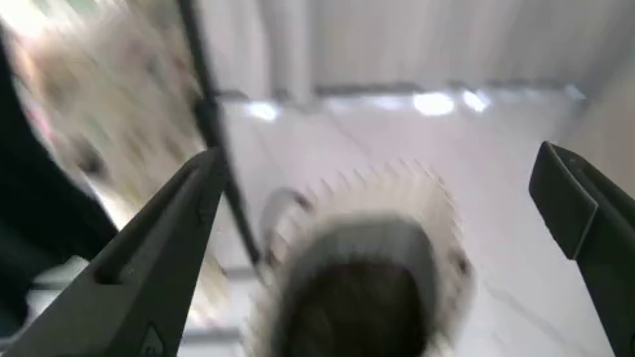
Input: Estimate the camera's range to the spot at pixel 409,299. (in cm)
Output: About 100.9 cm.
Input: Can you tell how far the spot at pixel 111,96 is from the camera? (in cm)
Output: About 42.0 cm.
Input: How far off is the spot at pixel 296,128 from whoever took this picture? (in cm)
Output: About 147.3 cm.
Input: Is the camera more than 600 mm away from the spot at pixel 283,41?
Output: Yes.
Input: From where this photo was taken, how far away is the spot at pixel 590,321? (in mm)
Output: About 1073 mm.
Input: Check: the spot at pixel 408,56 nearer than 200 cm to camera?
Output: Yes.
